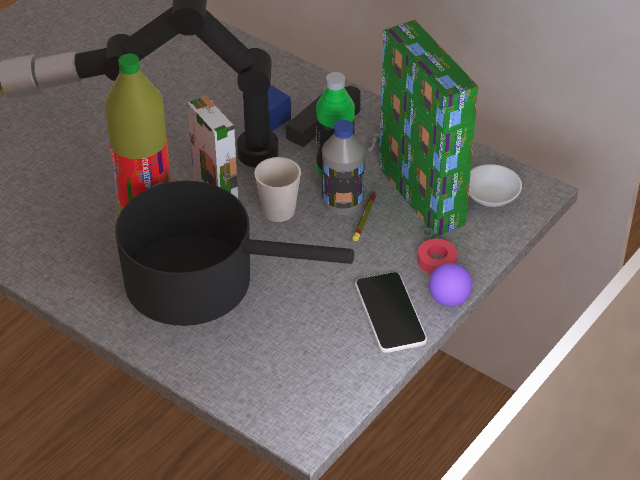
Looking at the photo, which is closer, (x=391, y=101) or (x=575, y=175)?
(x=391, y=101)

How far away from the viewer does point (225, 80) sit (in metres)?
2.66

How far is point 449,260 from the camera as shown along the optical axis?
2.32m

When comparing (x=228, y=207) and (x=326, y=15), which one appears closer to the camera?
(x=228, y=207)

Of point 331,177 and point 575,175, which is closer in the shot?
point 331,177

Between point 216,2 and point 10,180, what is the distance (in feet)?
2.66

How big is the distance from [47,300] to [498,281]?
2.286ft

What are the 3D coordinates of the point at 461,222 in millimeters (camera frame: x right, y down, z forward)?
(226, -28, 2388)

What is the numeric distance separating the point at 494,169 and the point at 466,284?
0.30 m

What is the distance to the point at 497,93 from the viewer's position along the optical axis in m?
2.76

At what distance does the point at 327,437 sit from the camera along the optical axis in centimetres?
209.9

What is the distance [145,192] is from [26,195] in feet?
0.88

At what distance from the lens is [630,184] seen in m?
2.69

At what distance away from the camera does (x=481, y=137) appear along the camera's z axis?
285.8 cm

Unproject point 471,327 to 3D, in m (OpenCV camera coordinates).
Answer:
(0.326, 0.188, 3.223)

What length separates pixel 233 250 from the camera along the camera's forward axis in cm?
235.5

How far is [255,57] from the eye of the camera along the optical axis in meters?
2.37
